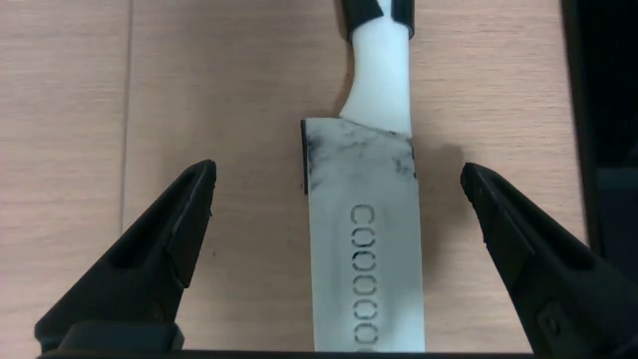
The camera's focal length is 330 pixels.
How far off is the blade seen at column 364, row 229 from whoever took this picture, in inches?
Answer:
It's 5.3 inches away.
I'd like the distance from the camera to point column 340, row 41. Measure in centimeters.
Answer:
16.2 centimeters.
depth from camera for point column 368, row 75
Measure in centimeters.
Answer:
Depth: 14.2 centimeters.
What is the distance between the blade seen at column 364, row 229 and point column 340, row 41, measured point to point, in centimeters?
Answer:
9.4 centimeters or so.
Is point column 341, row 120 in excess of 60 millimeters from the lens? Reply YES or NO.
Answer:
YES
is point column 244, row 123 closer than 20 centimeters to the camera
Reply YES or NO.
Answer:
YES
